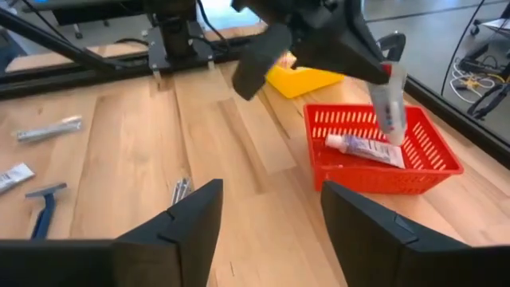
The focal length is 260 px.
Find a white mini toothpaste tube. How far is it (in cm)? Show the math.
Location: (389, 100)
Opposite edges: (373, 103), (403, 103)
Span in pixels = 403 - 373 = 30 px
True span ≈ 2.6 cm
Depth = focal length * true span / span in pixels = 260 * 2.6 / 30 = 22.5 cm
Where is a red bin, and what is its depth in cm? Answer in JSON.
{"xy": [374, 172], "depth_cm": 26.6}
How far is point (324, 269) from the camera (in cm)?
24.4
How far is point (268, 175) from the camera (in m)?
0.33
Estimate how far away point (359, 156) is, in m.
0.34
